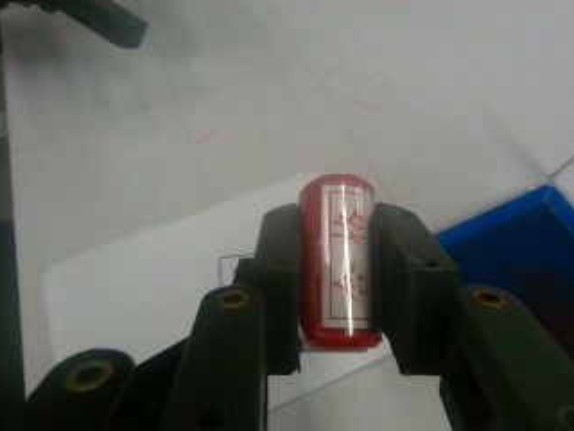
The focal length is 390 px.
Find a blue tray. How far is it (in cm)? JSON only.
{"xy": [526, 248], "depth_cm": 18.2}
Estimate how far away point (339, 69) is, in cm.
26.6
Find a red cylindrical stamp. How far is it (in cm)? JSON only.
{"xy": [338, 300], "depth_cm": 9.0}
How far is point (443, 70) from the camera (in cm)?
26.2
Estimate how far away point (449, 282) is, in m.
0.075
